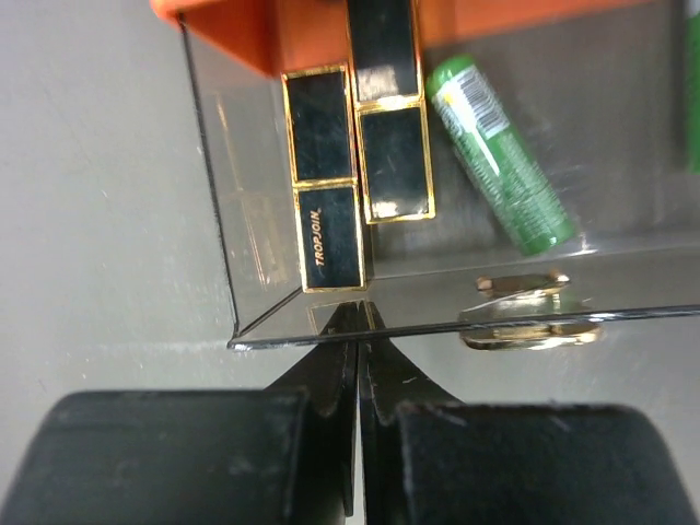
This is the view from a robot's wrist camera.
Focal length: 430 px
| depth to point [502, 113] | 0.143 m |
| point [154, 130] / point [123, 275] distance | 0.069 m |
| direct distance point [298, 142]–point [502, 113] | 0.071 m |
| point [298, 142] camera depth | 0.153 m |
